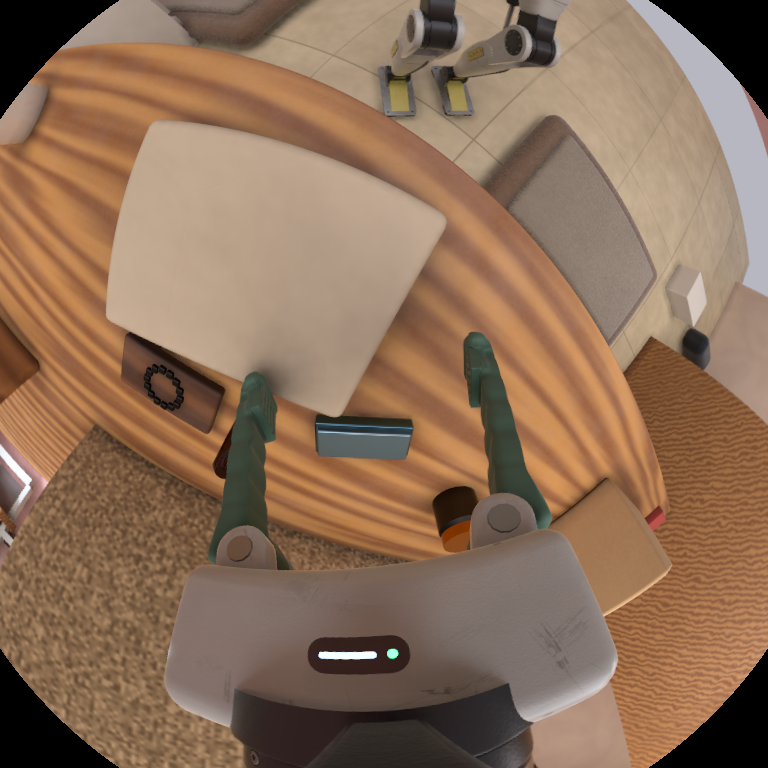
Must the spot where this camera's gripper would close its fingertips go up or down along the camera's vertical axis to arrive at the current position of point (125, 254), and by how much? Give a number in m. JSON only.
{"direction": "up", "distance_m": 0.083}

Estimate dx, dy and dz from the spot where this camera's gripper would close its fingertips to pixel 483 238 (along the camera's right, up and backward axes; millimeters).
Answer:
(87, 103, -8)

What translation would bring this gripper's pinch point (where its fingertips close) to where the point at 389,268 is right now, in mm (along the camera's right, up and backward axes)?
(15, 59, 25)

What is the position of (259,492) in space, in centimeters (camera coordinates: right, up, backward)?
(-5.3, -4.6, -10.5)

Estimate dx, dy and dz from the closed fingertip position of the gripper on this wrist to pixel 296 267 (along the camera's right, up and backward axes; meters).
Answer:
(-0.038, 0.060, 0.030)

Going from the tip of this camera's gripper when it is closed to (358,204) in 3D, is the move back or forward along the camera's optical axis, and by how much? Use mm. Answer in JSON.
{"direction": "back", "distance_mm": 45}

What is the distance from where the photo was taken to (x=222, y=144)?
0.330 ft

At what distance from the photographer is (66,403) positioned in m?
0.219

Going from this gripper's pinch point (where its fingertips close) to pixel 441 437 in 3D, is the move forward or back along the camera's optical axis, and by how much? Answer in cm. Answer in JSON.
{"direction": "forward", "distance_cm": 10.4}

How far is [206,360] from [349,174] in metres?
0.151

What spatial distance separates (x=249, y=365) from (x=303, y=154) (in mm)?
137

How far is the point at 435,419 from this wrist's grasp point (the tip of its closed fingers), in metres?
0.117

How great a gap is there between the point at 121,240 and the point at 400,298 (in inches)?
8.02

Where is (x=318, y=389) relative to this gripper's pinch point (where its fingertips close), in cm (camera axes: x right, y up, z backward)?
(-3.3, -1.1, -1.2)

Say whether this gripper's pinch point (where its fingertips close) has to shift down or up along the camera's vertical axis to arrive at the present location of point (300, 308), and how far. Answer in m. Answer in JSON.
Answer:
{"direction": "up", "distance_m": 0.038}

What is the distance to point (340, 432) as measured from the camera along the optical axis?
0.242m

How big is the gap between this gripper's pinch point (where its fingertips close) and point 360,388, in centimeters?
6.8

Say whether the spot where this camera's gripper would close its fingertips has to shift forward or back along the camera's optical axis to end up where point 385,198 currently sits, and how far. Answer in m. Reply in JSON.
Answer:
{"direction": "back", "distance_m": 0.046}

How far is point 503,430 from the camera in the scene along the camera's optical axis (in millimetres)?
98

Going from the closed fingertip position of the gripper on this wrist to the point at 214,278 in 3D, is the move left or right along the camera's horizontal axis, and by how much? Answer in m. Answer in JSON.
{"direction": "left", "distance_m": 0.092}
